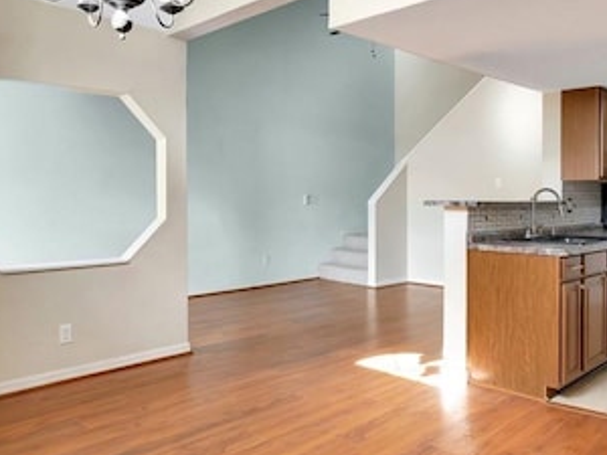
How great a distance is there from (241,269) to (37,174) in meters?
2.59

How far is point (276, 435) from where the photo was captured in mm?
2906

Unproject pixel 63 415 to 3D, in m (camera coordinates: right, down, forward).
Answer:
(-1.30, 1.02, 3.24)

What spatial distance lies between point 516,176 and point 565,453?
4.51 meters

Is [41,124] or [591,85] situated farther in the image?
[41,124]

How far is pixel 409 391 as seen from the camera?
349 centimetres

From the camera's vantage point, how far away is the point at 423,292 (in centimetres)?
697

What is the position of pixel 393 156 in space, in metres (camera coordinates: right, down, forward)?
(1.44, -1.13, 8.80)

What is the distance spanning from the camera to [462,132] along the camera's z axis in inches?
279

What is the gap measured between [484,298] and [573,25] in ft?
5.61

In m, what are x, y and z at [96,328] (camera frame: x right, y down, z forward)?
(-1.37, 0.66, 3.90)

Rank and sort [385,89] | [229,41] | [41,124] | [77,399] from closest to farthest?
[77,399], [41,124], [229,41], [385,89]

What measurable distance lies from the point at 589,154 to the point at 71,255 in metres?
4.85

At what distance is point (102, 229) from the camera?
5.94 meters

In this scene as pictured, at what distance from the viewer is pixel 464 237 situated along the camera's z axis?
371cm

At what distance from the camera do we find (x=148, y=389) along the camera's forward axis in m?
3.62

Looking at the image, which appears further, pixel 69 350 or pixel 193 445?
pixel 69 350

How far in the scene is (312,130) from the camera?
777cm

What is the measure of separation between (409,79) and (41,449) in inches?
280

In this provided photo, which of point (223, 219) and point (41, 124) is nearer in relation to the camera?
point (41, 124)

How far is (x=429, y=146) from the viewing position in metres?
7.47

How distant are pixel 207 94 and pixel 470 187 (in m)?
3.42

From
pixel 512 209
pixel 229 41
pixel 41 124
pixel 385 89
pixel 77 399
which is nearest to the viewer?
pixel 77 399
